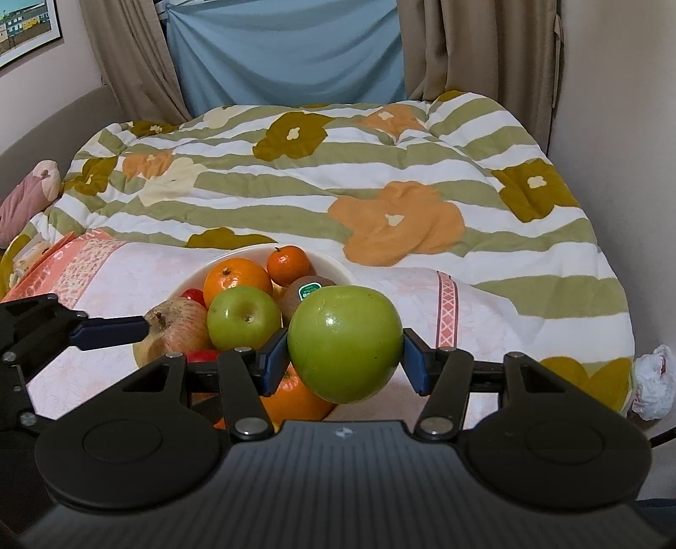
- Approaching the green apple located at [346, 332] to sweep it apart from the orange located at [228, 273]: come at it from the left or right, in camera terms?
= left
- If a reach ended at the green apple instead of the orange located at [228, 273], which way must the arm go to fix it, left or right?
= left
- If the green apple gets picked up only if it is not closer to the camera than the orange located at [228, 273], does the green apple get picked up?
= no
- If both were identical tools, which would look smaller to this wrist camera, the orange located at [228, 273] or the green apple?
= the orange
